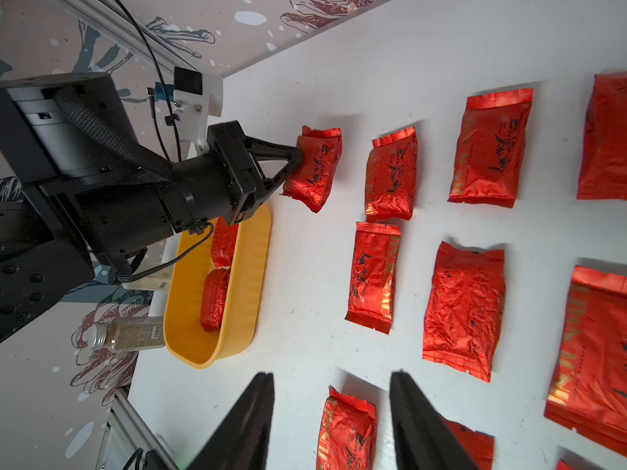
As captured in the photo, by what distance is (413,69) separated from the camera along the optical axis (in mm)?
320

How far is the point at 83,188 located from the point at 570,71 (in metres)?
0.399

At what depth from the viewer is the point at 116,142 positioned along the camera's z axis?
187mm

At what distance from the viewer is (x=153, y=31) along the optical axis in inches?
24.08

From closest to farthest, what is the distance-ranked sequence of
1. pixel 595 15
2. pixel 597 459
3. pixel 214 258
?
pixel 597 459, pixel 595 15, pixel 214 258

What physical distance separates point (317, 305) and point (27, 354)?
23.95 inches

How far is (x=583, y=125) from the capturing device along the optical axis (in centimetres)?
20.8

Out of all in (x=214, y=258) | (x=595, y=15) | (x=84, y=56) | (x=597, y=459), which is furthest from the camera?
(x=84, y=56)

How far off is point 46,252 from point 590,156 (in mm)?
388

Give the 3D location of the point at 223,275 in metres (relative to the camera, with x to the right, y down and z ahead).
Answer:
(-0.149, 0.063, 0.457)

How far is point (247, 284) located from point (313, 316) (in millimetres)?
107

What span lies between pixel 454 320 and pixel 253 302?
27.0 cm

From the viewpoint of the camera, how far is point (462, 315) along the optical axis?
220 mm

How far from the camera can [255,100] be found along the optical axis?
526 millimetres

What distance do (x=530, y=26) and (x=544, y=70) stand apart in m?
0.050

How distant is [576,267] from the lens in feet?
0.626

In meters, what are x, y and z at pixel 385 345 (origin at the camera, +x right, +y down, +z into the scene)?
(0.077, 0.108, 0.279)

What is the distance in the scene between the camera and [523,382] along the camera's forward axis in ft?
0.671

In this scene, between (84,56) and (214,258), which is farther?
(84,56)

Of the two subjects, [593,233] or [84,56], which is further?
[84,56]

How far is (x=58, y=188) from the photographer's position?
18.5 cm

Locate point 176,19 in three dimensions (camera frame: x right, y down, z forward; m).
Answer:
(-0.280, -0.413, 0.563)
